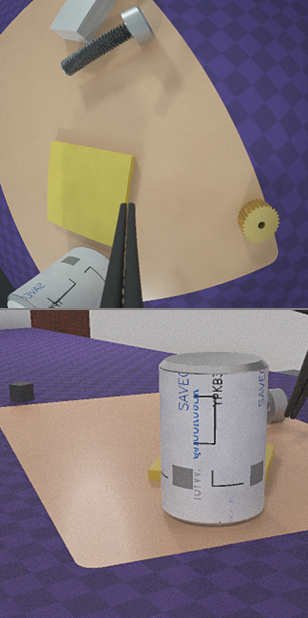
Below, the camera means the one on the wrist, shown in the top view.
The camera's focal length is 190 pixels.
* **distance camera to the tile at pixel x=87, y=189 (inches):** 7.0
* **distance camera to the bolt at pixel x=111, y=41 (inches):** 5.9
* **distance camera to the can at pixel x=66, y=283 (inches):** 4.9
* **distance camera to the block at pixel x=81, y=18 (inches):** 5.9
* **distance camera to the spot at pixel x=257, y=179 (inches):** 6.0
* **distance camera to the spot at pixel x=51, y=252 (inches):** 8.2
